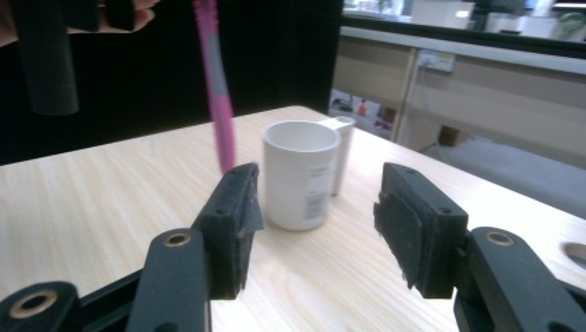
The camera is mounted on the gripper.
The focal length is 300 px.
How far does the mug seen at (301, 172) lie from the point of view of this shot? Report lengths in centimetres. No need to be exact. About 28 centimetres.
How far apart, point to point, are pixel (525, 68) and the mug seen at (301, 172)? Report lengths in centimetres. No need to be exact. About 145 centimetres.
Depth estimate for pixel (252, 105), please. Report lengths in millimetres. About 1312 millimetres.
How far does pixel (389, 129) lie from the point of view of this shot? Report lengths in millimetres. About 2278 millimetres.
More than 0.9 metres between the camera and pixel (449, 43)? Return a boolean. True
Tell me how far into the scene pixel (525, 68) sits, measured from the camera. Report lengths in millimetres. About 1262 millimetres.
